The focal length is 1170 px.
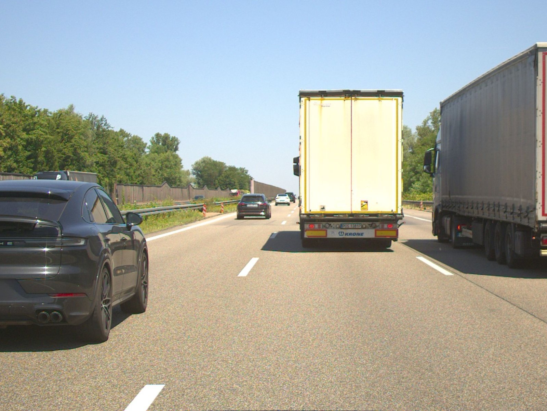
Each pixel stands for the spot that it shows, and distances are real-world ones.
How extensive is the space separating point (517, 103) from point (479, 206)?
17.6ft

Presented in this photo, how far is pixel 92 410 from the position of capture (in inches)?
324

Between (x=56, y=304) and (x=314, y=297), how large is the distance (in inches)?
319

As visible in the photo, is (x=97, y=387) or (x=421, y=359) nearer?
(x=97, y=387)

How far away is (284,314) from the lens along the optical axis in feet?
48.3

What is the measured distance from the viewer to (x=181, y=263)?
2508 centimetres

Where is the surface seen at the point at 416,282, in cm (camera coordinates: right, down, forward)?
(239, 128, 1963)

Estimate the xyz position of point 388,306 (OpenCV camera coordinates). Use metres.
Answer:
(1.50, 1.31, 15.31)

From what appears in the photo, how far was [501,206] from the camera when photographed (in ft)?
80.7

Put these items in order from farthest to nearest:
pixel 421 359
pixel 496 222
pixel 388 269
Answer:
pixel 496 222, pixel 388 269, pixel 421 359

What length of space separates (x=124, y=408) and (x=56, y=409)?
0.47 metres

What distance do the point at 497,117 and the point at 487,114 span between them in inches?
52.5

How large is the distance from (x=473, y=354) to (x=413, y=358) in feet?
2.20

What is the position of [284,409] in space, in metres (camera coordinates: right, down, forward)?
(0.08, 1.43, 8.30)

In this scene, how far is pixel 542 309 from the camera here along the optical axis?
596 inches

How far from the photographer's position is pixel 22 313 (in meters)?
9.20

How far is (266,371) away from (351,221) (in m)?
19.9

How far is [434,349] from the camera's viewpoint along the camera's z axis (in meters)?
11.3

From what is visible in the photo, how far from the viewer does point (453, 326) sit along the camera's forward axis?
13.1 meters

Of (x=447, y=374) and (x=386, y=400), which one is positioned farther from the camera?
(x=447, y=374)

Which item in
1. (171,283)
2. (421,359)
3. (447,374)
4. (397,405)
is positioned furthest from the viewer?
(171,283)

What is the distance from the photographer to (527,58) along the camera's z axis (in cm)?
2159

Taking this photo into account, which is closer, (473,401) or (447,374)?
(473,401)
